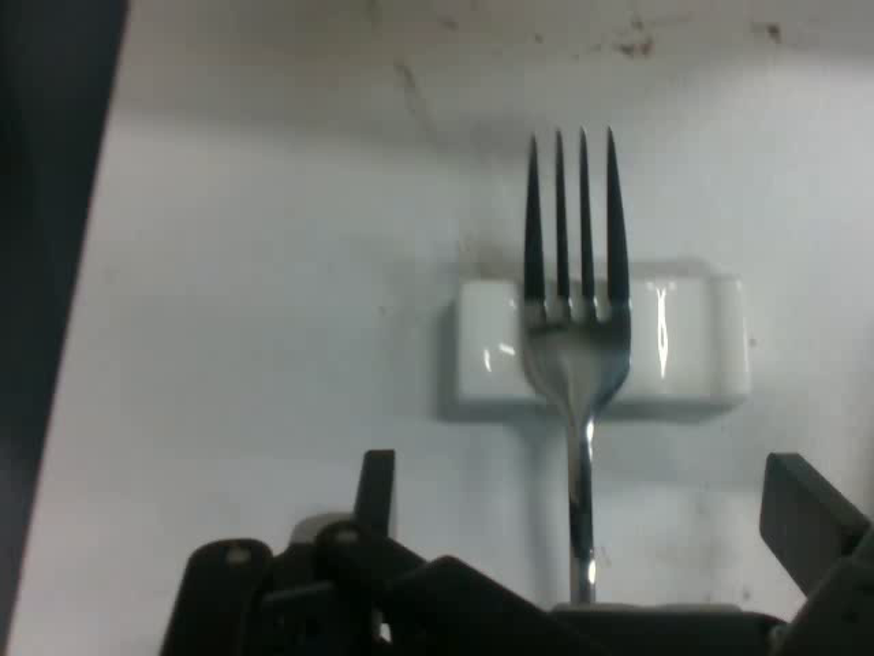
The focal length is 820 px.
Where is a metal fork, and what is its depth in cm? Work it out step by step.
Position in the image: (578, 349)
Endpoints: (526, 366), (628, 366)
Size in pixels = 628 − 526 = 102 px
Actual size ≈ 2.5 cm
Distance = focal length × actual size / size in pixels = 820 × 2.5 / 102 = 20.1 cm
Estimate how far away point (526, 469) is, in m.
0.216
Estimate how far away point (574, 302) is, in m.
0.209
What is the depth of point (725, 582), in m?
0.205
